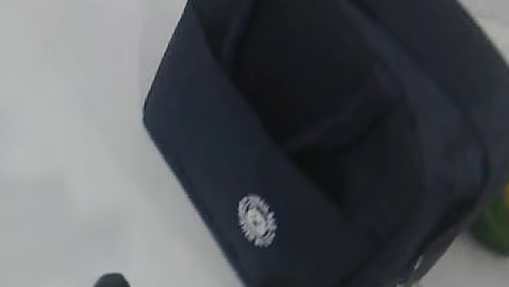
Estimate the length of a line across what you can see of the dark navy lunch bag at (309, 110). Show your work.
Real span ≈ 20.5 cm
Opposite edges: (189, 198), (458, 3)
Apparent span = √((458 − 189)² + (198 − 3)²) = 332 px
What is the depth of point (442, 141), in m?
0.29
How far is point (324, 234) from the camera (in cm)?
32.9
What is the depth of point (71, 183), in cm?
40.3
